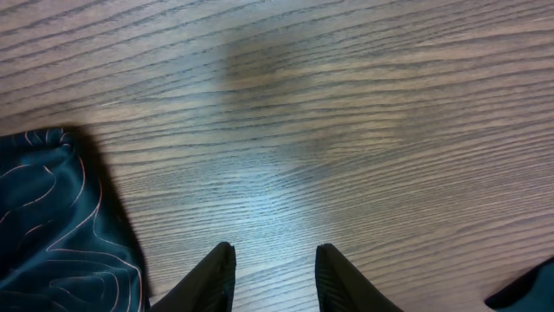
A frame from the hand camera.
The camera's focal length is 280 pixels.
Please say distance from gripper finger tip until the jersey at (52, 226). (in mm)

198

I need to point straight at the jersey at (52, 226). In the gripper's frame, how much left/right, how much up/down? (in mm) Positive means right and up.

[-164, -62]

